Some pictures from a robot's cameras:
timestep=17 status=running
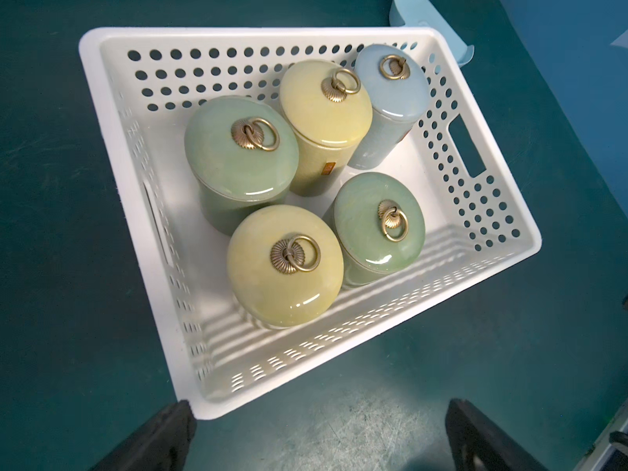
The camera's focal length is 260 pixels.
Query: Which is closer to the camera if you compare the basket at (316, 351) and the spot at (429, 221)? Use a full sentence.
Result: Of the two, the basket at (316, 351) and the spot at (429, 221), the one nearest the camera is the basket at (316, 351).
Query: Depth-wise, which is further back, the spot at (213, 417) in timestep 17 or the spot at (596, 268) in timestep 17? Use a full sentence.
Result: Given the spot at (213, 417) in timestep 17 and the spot at (596, 268) in timestep 17, the farther one from the lens is the spot at (596, 268) in timestep 17.
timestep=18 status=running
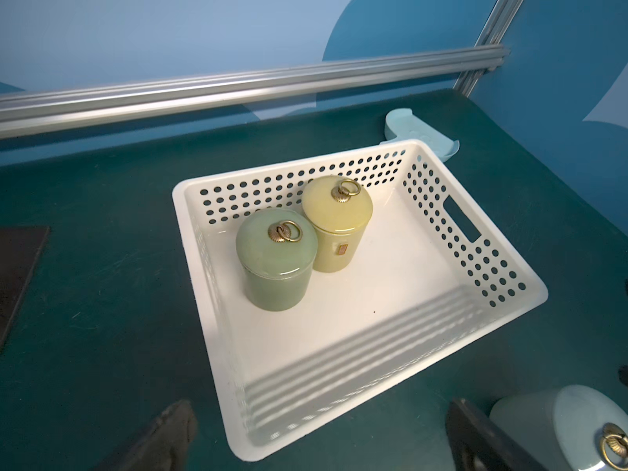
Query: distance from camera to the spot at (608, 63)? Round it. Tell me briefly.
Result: The depth of the spot at (608, 63) is 46 centimeters.
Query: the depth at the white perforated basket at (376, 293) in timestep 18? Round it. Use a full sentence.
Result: The camera sees the white perforated basket at (376, 293) in timestep 18 at a depth of 33 centimeters.
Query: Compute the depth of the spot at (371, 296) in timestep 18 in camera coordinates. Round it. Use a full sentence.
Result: From the lens, the spot at (371, 296) in timestep 18 is about 33 centimeters away.
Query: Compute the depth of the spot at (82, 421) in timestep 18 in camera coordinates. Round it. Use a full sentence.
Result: Seen from the camera, the spot at (82, 421) in timestep 18 lies at a depth of 23 centimeters.
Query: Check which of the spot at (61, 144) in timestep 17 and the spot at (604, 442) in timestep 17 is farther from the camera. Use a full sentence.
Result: Ranking the spot at (61, 144) in timestep 17 and the spot at (604, 442) in timestep 17 by depth, the farther comes out as the spot at (604, 442) in timestep 17.
